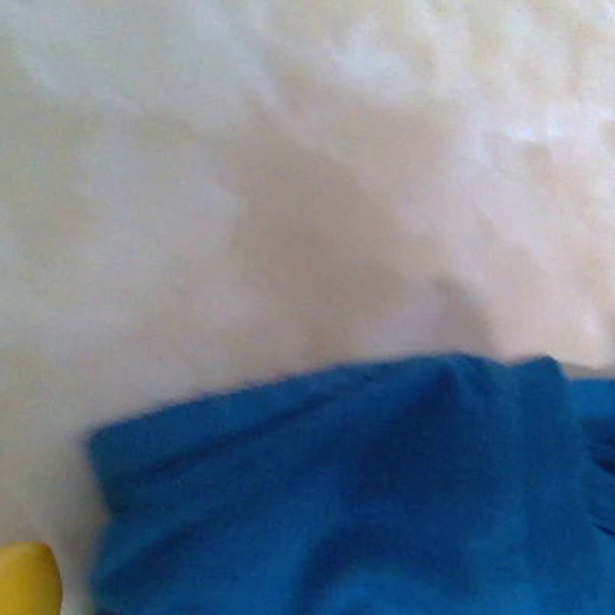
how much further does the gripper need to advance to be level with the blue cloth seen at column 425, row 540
1.5 cm
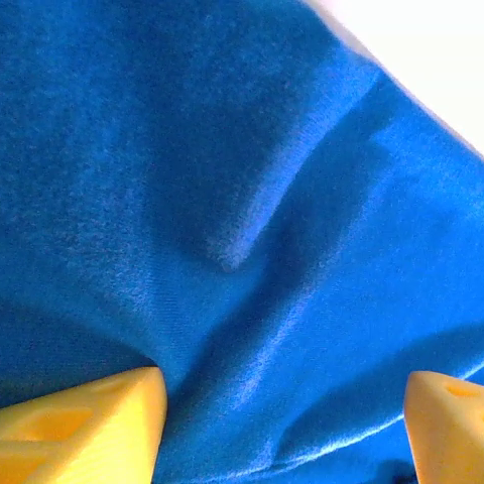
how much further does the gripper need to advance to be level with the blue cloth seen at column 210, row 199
1.4 cm
